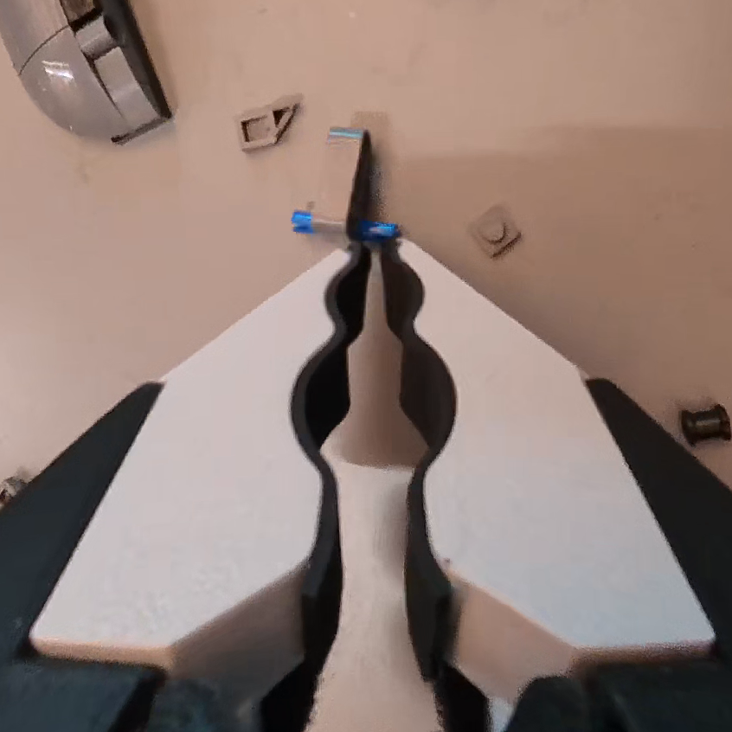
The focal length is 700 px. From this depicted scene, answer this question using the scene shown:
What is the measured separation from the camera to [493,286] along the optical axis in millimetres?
152

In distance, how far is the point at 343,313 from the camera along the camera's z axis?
12.1cm

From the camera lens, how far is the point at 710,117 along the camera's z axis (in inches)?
5.27

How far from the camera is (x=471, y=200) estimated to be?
150mm

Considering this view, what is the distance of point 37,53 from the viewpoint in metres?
0.158

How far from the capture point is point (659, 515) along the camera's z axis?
76 millimetres

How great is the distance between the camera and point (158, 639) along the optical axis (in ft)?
0.216
